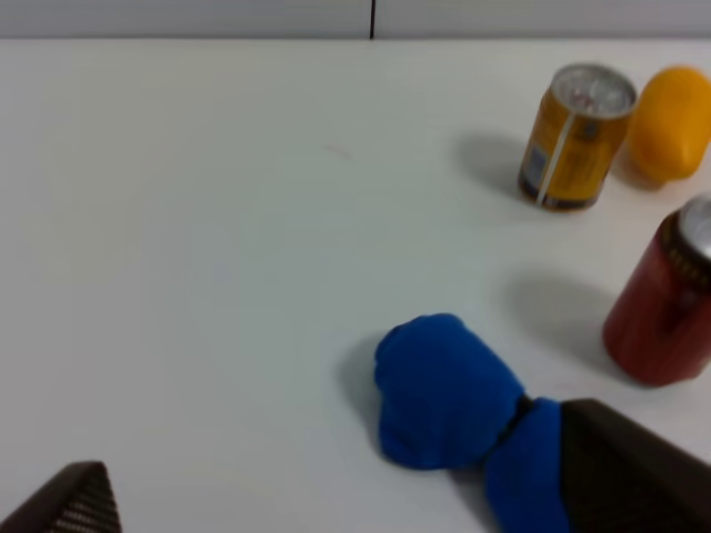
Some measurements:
Of the blue roll at (444, 389) and point (198, 30), the lower depth value goes to the blue roll at (444, 389).
Point (417, 308) appears at a camera distance of 47.4 centimetres.
Weighing point (624, 117) against point (416, 109) for camera distance, the nearer is point (624, 117).
The distance between the lens and point (581, 82) is 50.2 centimetres.
